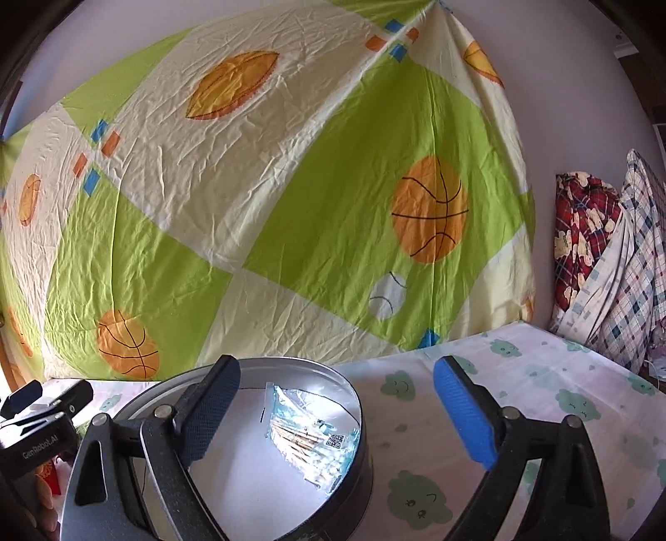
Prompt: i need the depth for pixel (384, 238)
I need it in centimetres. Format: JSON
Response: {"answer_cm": 36.5}

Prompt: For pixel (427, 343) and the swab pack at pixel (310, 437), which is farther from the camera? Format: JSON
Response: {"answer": "pixel (427, 343)"}

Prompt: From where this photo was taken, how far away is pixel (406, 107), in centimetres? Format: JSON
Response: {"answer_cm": 32.2}

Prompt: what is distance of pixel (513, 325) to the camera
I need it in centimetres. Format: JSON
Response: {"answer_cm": 39.7}

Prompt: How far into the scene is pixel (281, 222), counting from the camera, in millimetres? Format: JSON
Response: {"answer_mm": 333}

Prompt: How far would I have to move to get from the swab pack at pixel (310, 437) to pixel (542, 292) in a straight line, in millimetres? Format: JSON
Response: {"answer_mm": 547}

